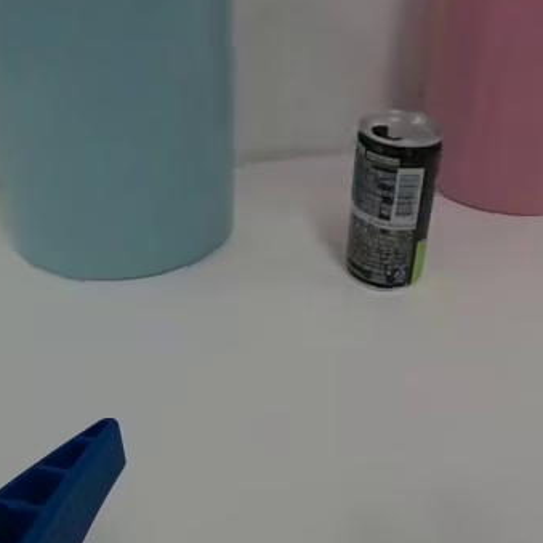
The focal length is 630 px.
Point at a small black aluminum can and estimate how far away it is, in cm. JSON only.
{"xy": [393, 199], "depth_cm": 37.5}
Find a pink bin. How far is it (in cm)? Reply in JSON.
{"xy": [537, 52], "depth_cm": 44.2}
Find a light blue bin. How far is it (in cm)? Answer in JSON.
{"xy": [109, 58], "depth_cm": 31.8}
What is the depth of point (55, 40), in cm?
30.8
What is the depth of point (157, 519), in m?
0.247
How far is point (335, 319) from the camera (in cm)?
37.6
